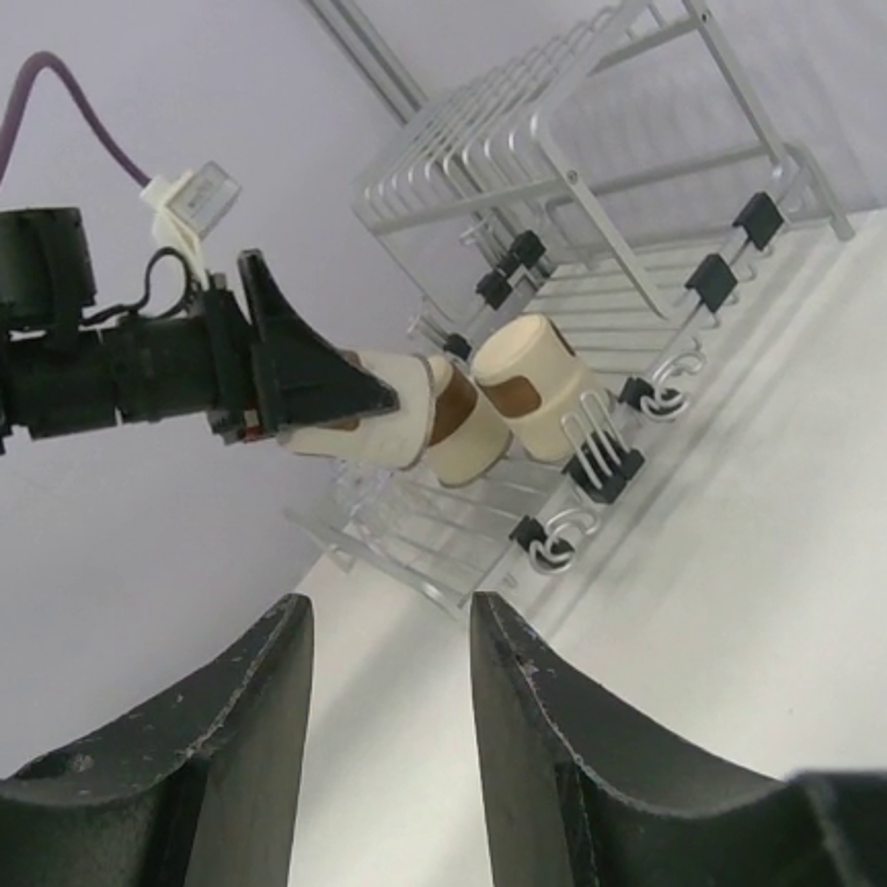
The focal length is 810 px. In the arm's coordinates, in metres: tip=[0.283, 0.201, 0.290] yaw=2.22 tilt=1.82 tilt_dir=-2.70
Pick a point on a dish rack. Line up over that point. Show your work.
Dish rack: pixel (508, 169)
Where the gripper would land: below the picture
Error right in the picture ≈ 0.058 m
Error up in the picture ≈ 0.440 m
Picture right, in the arm's axes = (cos(yaw), sin(yaw)) = (cos(2.22), sin(2.22)) = (-0.605, 0.797)
Picture up, in the arm's axes = (-sin(yaw), cos(yaw)) = (-0.797, -0.605)
Move = error right × picture right + error up × picture up = 0.058 × (-0.605, 0.797) + 0.440 × (-0.797, -0.605) = (-0.386, -0.220) m
Goal = tip + move = (0.283, 0.201) + (-0.386, -0.220) = (-0.103, -0.019) m
Length of the move = √((-0.386)² + (-0.220)²) = 0.444 m
Already lined up (within 0.02 m)? 0.444 ≥ 0.02, so no
